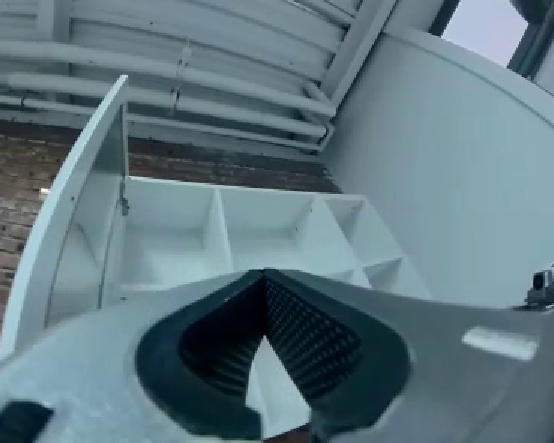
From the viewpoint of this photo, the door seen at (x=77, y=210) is 22.6 centimeters away.
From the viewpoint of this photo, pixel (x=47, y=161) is 72.5 centimeters away.
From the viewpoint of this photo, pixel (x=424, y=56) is 94.1 centimeters away.
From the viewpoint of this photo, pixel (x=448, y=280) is 99.6 centimeters away.
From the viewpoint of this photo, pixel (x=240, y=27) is 104.0 centimeters away.
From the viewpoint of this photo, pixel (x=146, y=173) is 97.2 centimeters away.
